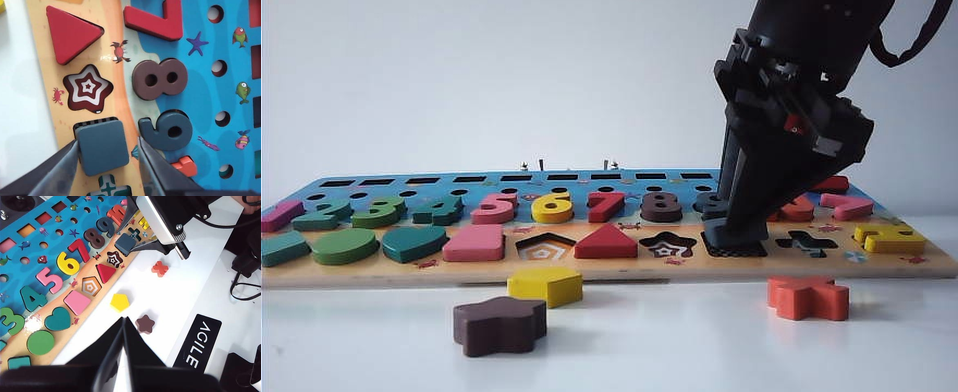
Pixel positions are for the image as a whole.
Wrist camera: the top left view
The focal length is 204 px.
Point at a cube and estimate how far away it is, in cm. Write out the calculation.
Position in the image: (104, 146)
Endpoints: (96, 119), (106, 171)
Size in the image = √((106 − 96)² + (171 − 119)²) = 53 px
Actual size ≈ 3.6 cm
Depth = focal length × actual size / size in the image = 204 × 3.6 / 53 = 13.9 cm
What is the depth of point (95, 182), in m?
0.16
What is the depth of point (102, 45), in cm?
13.8
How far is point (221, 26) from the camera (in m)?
0.14
